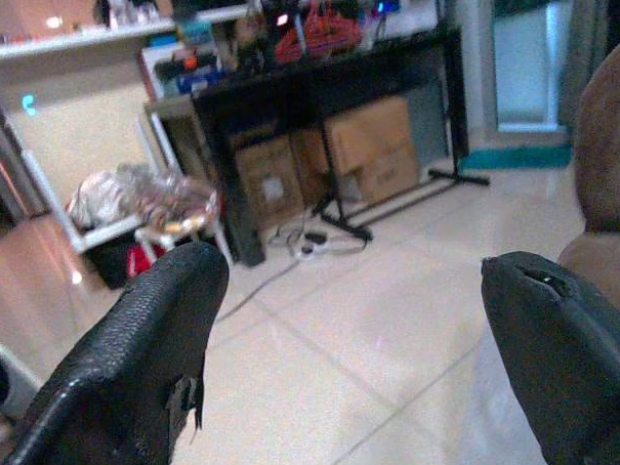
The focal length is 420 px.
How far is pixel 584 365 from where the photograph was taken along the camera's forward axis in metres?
0.07

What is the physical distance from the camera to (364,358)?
1045 millimetres

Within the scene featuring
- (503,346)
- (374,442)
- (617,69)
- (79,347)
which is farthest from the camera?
(374,442)

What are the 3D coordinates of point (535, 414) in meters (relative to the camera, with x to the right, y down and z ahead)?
(0.044, 0.035, 0.079)

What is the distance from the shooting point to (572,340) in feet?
0.22

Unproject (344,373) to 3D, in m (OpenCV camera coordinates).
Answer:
(0.087, 0.345, 1.017)

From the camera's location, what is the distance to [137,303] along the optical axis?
0.07 m

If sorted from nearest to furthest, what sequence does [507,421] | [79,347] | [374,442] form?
[79,347] → [507,421] → [374,442]

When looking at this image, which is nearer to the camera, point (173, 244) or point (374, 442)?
point (374, 442)

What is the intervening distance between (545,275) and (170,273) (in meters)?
0.07

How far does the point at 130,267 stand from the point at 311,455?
1.16 metres

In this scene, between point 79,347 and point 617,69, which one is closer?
point 79,347

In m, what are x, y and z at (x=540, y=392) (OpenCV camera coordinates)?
(0.043, 0.030, 0.077)

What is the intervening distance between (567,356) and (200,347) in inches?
2.65

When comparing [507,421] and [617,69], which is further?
[617,69]

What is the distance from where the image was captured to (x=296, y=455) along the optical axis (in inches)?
33.26

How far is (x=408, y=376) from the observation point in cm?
95.8

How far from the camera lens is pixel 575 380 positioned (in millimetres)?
66

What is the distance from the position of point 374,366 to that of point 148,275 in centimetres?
100.8

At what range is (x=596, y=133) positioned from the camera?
596mm

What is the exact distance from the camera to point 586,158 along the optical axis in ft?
2.01

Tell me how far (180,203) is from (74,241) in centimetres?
51.0
